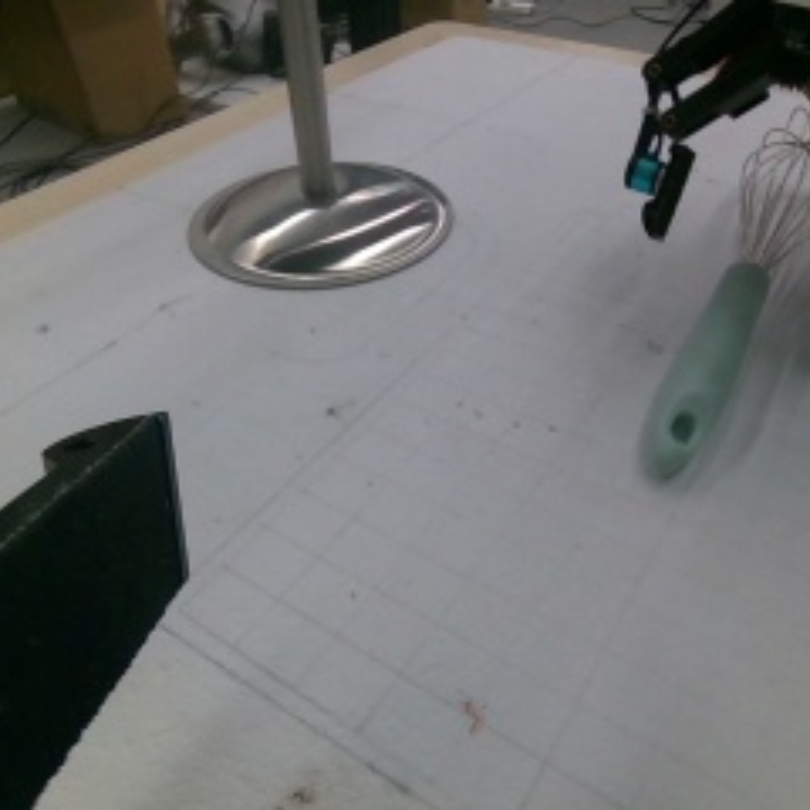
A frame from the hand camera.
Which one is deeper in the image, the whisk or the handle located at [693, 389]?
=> the whisk
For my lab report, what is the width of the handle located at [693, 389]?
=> about 2.6 cm
